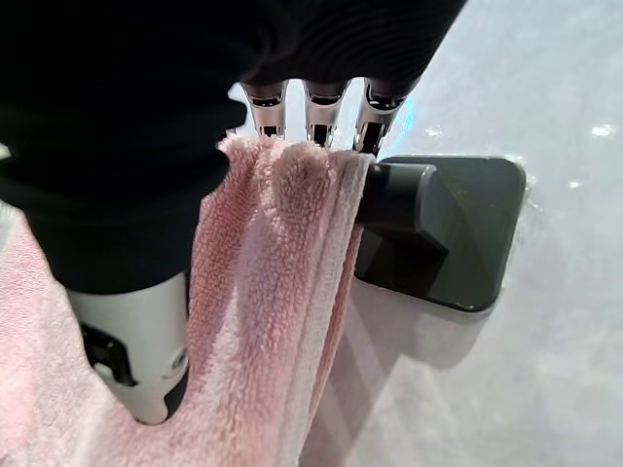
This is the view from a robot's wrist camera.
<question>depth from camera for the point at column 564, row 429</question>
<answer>0.14 m.</answer>
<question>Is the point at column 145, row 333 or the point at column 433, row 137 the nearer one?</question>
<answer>Pretty sure it's the point at column 145, row 333.</answer>
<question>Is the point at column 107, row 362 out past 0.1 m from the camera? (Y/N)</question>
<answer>N</answer>
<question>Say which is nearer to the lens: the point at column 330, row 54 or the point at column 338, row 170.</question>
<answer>The point at column 330, row 54 is closest.</answer>
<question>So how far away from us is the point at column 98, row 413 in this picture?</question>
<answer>The depth is 0.13 m.</answer>
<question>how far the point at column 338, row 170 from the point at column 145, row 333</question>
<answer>Around 0.08 m.</answer>
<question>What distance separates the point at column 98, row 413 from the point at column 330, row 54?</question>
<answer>Estimated: 0.16 m.</answer>
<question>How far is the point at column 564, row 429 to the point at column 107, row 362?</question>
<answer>It's about 0.19 m.</answer>
